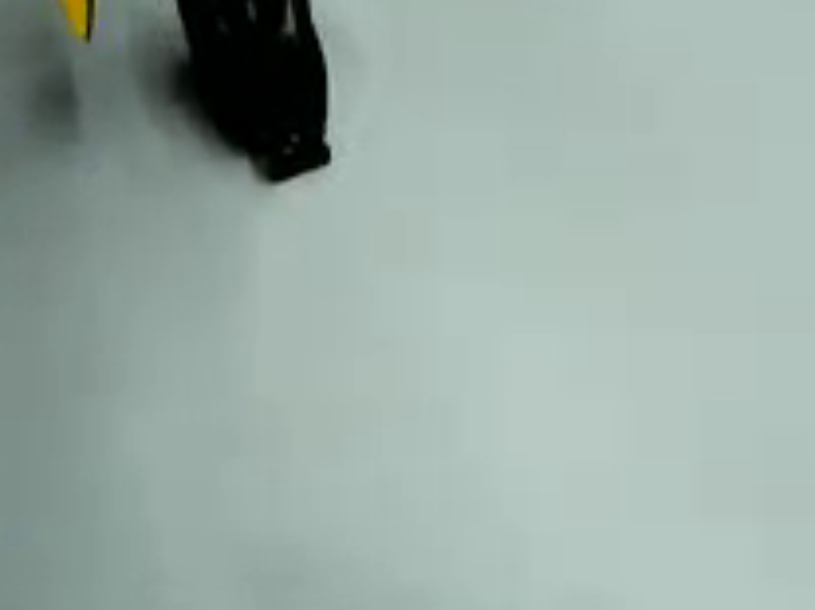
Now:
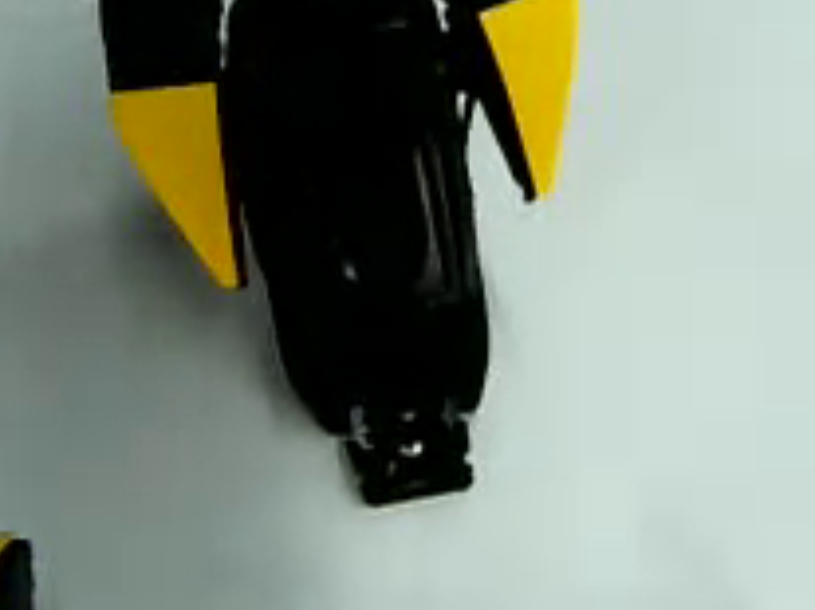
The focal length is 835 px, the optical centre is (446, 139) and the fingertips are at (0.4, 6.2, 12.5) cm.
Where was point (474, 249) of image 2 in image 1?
[312, 23]
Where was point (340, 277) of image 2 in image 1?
[217, 31]
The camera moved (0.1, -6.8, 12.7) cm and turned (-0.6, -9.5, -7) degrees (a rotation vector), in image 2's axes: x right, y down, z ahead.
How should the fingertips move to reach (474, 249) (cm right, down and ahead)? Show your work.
Same point in image 1: (312, 23)
Lens distortion: small
Without the rotation = (312, 23) rotated by (0.6, 9.5, 7) degrees = (467, 9)
Parallax in y = 9 − 249 = -240 px
Pixels from centre = 9 − 139 = -130 px
Depth = (focal length × move down − pixels from centre × move ahead) / parallax = (835 × (-6.8) − (-130) × 12.7) / (-240) = (-5678 − (-1651)) / (-240) = -4027 / (-240) = 16.8 cm
Right of the camera = (x − centre x) × depth / focal length = (474 − 446) × 16.8 / 835 = 0.6 cm
Down from the camera = (y − centre y) × depth / focal length = (249 − 139) × 16.8 / 835 = 2.2 cm
From the fingertips = (right, down, depth) − fingertips = (0.6, 2.2, 16.8) − (0.4, 6.2, 12.5) = (0.2, -4.0, 4.3) cm
Between the fingers? no
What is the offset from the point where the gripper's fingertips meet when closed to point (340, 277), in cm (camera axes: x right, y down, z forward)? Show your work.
Same point in image 1: (217, 31)
Lens distortion: small
Without the rotation = (217, 31) rotated by (0.6, 9.5, 7) degrees = (375, 7)
Parallax in y = 7 − 277 = -270 px
Pixels from centre = 7 − 139 = -132 px
Depth = (focal length × move down − pixels from centre × move ahead) / parallax = (835 × (-6.8) − (-132) × 12.7) / (-270) = (-5678 − (-1676.4)) / (-270) = -4001.6 / (-270) = 14.8 cm
Right of the camera = (x − centre x) × depth / focal length = (340 − 446) × 14.8 / 835 = -1.9 cm
Down from the camera = (y − centre y) × depth / focal length = (277 − 139) × 14.8 / 835 = 2.4 cm
From the fingertips = (right, down, depth) − fingertips = (-1.9, 2.4, 14.8) − (0.4, 6.2, 12.5) = (-2.3, -3.8, 2.3) cm
Between the fingers? no
